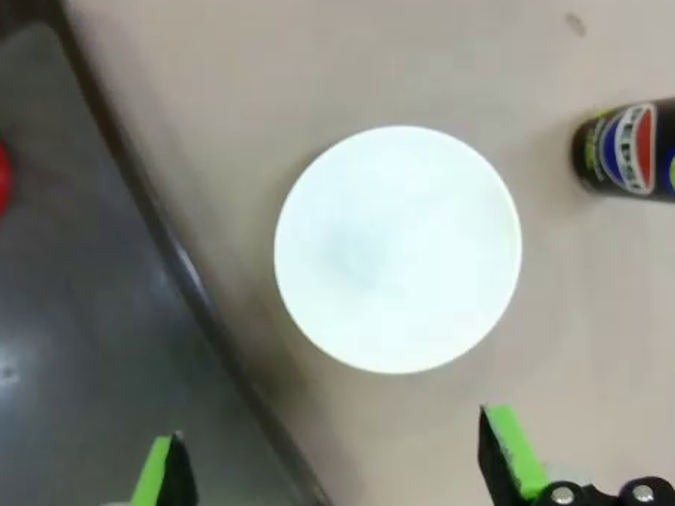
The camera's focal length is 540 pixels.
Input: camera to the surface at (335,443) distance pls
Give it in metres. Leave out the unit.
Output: 0.301
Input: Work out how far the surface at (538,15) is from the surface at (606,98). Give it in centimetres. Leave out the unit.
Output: 7.0
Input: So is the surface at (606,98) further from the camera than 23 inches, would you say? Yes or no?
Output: No
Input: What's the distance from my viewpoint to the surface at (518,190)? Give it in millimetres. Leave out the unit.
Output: 305
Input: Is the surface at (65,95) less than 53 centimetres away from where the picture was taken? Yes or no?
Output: Yes
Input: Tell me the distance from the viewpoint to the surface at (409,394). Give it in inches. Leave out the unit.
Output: 12.1
